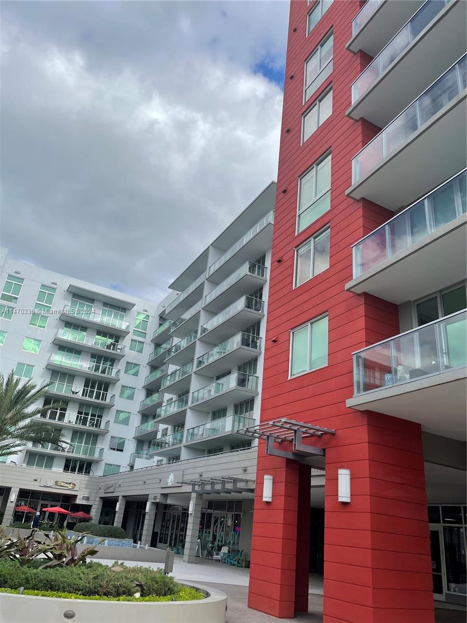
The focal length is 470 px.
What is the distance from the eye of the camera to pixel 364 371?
1020 cm

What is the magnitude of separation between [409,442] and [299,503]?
4.15m

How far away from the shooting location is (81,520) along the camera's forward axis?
4319cm

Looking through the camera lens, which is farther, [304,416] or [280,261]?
[280,261]

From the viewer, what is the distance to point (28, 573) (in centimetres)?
843

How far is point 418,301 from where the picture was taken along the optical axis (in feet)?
37.3

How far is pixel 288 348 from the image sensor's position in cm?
1357

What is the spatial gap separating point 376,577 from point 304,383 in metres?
4.78

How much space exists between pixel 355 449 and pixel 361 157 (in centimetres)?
749

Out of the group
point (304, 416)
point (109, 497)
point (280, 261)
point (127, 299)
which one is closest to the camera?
point (304, 416)

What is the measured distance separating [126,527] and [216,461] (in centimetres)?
2350

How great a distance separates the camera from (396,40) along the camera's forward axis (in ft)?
41.3

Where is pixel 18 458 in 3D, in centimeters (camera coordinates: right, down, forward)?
(-1875, 1278, 4141)

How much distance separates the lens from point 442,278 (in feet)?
34.1

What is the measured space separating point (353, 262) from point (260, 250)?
64.4 feet

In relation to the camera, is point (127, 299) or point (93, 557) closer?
point (93, 557)

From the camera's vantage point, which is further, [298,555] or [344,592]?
[298,555]

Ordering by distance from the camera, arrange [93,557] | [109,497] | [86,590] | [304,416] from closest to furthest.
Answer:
[86,590] < [304,416] < [93,557] < [109,497]

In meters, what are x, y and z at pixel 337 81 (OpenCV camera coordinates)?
(3.28, -7.28, 15.06)

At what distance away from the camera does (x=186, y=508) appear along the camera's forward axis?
32.0 metres

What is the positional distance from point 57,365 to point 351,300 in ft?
128

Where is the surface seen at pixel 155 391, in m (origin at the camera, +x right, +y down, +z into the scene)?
(-8.17, 8.44, 50.00)

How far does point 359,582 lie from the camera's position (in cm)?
886
